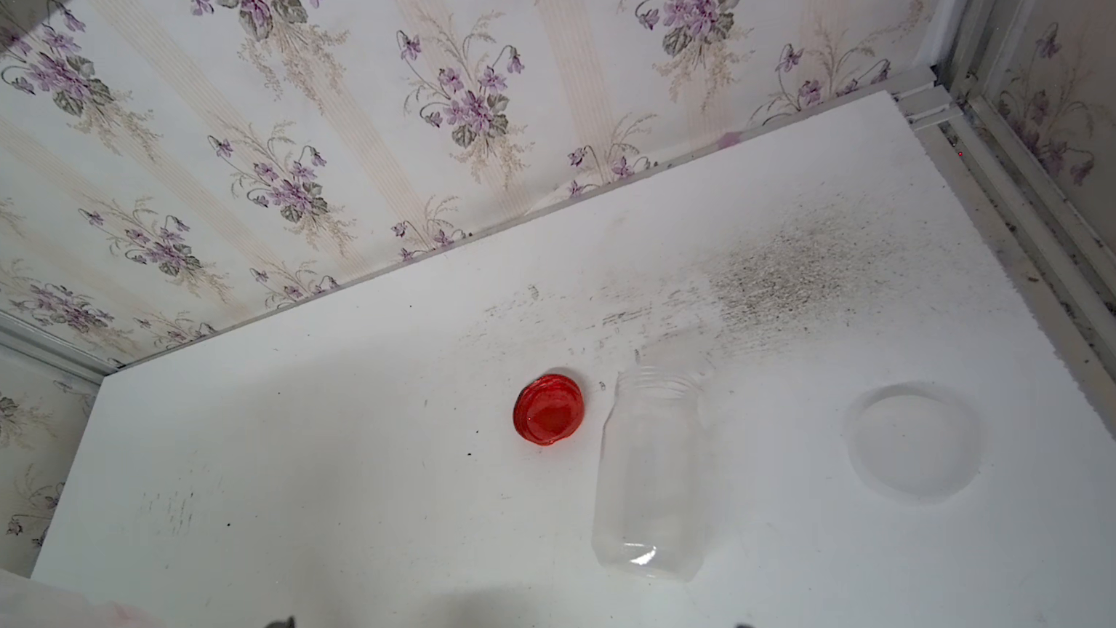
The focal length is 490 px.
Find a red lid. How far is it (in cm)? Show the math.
Pixel: (547, 415)
Edge pixels: (515, 426), (580, 393)
Span in the image = √((580 − 515)² + (426 − 393)²) = 73 px
True span ≈ 6.5 cm
Depth = focal length × true span / span in the image = 490 × 6.5 / 73 = 43.6 cm
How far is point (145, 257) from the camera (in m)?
0.640
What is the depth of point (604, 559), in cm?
36.6
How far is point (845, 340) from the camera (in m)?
0.370
